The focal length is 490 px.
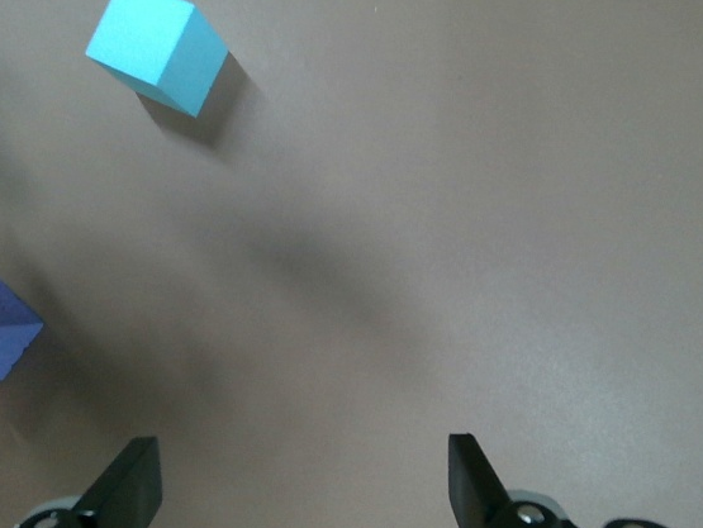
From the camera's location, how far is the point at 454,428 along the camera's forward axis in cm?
33.0

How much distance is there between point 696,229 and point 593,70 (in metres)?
0.12

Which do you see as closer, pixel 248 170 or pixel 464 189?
pixel 464 189

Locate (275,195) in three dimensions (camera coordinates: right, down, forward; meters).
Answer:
(-0.056, -0.050, 0.358)

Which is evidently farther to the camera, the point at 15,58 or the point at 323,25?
the point at 15,58

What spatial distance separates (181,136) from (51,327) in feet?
0.59

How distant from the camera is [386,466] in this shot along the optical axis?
334mm

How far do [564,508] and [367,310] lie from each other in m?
0.18

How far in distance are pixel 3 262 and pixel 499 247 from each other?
1.261 ft

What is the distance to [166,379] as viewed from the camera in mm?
359

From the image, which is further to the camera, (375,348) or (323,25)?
(323,25)

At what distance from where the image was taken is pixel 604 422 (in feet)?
1.04

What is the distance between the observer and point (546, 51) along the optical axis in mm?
340

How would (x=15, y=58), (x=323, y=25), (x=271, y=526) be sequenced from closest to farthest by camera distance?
(x=271, y=526) < (x=323, y=25) < (x=15, y=58)

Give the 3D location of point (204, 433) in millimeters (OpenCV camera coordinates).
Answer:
(-107, 123, 352)

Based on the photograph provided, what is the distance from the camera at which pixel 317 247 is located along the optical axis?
35.1 cm

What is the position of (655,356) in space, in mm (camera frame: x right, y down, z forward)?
(194, 59, 317)

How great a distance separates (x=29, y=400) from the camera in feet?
1.22

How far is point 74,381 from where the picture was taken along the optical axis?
0.37 meters

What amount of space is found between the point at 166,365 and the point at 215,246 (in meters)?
0.10

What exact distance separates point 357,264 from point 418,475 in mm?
149

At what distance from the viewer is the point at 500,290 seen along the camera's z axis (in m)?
0.33

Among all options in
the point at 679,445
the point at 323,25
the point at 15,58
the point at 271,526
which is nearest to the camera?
the point at 679,445
